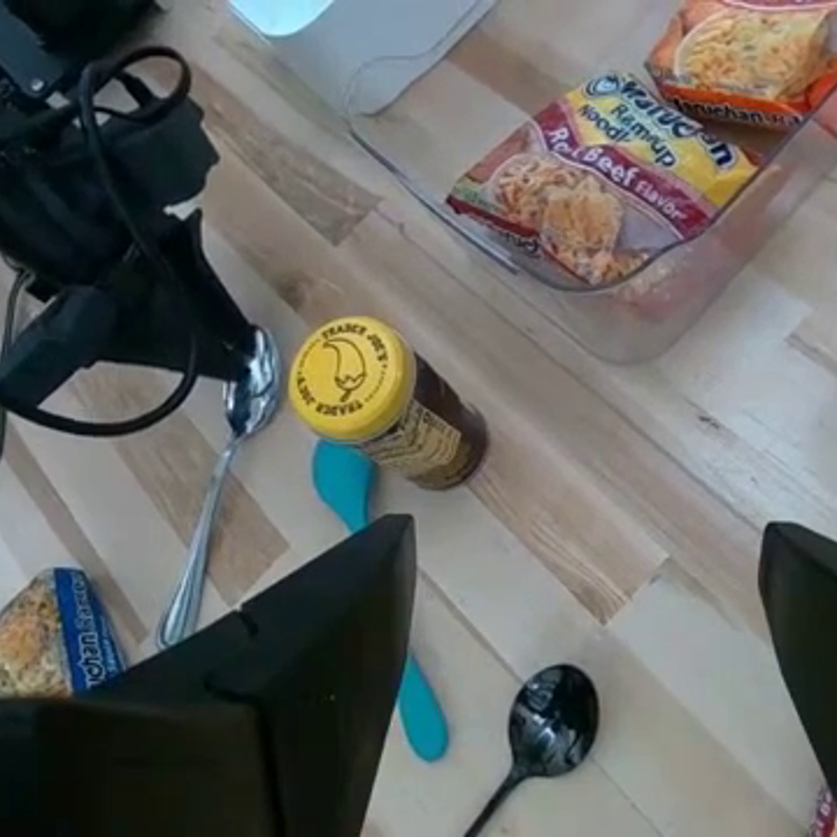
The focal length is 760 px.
How far left or right of the fingertips is the handle @ (182, 614)? In mm, please.
Maybe 192 mm to the left.

What's the straight-line gap from fingertip to the blue spoon? In mm, please.
I estimate 296 mm.

Along the approach axis only, how far from the fingertips to the handle @ (182, 614)? In mm, please.
Close to 244 mm.

on the wrist cam picture how far up or down is the handle @ (182, 614) from where the fingers aim
In mm, please.
Offset is 181 mm down.

